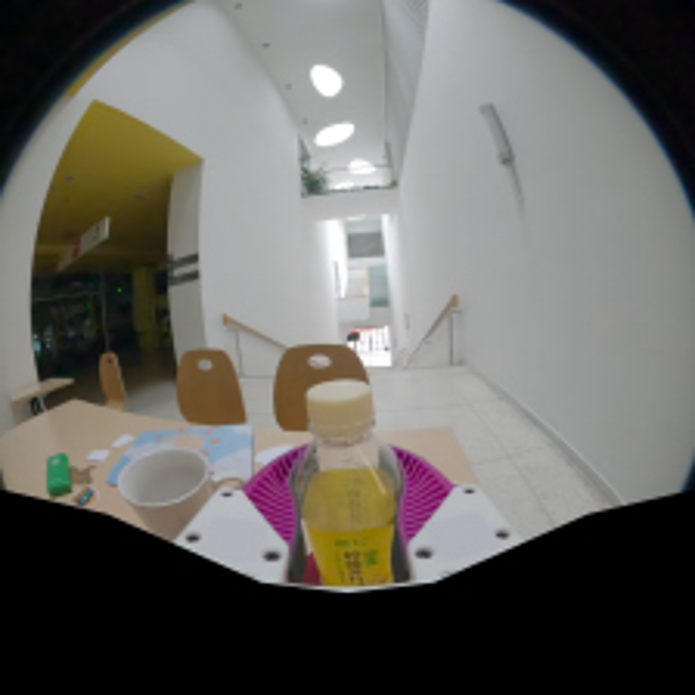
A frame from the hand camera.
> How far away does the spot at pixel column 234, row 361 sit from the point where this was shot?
Approx. 3.75 m.
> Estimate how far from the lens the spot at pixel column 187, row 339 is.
Approx. 3.24 m.
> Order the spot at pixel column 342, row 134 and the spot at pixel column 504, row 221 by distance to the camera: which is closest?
The spot at pixel column 504, row 221.
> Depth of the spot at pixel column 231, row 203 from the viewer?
Approx. 3.42 m.
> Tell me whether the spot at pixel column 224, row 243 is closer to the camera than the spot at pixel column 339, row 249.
Yes.
